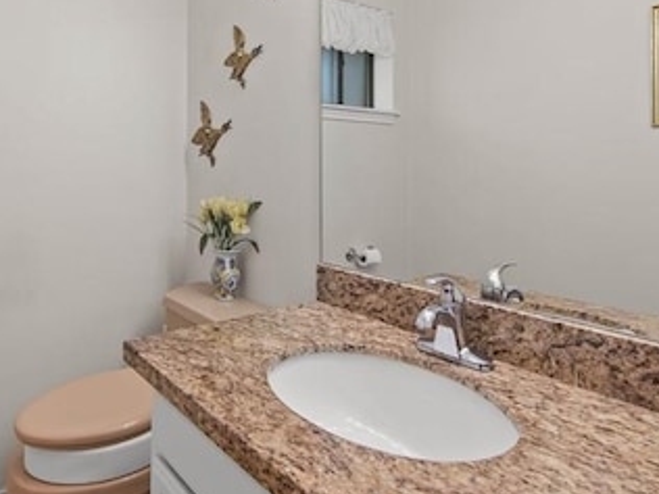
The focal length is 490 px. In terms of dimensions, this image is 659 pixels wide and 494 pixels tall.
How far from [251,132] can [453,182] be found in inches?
29.9

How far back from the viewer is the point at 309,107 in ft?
4.69

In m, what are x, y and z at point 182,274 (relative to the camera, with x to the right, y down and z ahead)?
(-0.64, 0.11, 1.99)

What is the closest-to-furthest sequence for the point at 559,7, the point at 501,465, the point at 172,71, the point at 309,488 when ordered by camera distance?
1. the point at 309,488
2. the point at 501,465
3. the point at 559,7
4. the point at 172,71

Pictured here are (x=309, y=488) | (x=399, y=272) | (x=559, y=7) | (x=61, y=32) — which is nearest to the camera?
(x=309, y=488)

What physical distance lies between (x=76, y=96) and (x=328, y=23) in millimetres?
955

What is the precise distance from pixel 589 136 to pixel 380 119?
481 mm

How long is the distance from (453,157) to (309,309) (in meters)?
0.52

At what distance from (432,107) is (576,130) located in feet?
1.02

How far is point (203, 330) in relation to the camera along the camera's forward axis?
105 cm

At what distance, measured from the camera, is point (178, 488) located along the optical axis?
0.83 m

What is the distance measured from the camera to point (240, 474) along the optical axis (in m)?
0.69

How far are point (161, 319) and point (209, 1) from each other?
1.29 metres

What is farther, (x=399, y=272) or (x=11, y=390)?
(x=11, y=390)

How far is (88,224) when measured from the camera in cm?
168

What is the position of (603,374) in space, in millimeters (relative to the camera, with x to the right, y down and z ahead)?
(426, 199, 927)

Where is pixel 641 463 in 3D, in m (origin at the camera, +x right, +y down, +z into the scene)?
(0.36, 0.26, 0.71)

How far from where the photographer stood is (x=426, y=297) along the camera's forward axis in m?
1.17

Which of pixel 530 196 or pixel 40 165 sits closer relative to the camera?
pixel 530 196

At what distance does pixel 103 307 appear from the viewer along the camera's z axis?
1760 mm

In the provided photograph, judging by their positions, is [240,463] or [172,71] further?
[172,71]

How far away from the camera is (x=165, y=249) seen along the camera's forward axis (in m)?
1.92

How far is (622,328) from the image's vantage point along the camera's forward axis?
3.09 feet
